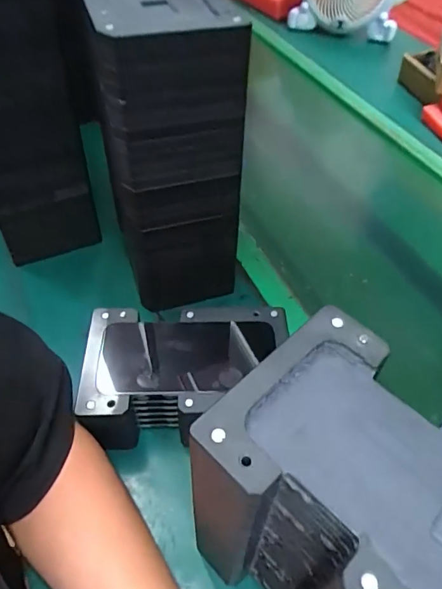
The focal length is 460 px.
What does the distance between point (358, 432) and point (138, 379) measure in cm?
22.8

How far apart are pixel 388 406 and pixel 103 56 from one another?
306mm

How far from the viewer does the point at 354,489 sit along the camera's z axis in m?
0.203

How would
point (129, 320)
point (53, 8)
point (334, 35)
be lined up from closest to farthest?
point (53, 8)
point (129, 320)
point (334, 35)

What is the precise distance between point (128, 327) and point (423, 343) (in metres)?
0.402

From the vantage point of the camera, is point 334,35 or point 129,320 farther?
point 334,35

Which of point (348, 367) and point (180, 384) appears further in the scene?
point (180, 384)

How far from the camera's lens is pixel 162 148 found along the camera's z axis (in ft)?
1.267

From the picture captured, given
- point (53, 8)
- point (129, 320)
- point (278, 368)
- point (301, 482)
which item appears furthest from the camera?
point (129, 320)

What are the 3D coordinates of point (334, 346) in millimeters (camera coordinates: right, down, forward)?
(62, 28, 250)

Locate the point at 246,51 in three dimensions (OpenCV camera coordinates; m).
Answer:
(0.019, -0.177, 0.332)

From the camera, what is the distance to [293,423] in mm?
225

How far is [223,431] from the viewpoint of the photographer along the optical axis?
21.3 cm

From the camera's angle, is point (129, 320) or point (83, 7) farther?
point (129, 320)

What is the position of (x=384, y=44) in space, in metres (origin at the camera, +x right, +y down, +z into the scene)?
(0.441, -0.674, 1.220)

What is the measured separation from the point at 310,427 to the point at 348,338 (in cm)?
5.5

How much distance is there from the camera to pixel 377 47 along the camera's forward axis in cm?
121.3

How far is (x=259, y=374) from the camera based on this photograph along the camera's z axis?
0.234 metres

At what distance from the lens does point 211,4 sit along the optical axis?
1.131 ft

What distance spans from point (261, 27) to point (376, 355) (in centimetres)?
94.5

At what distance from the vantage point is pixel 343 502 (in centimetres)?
20.0

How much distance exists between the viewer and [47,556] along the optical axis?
33.2 centimetres

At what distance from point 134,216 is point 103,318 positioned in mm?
104
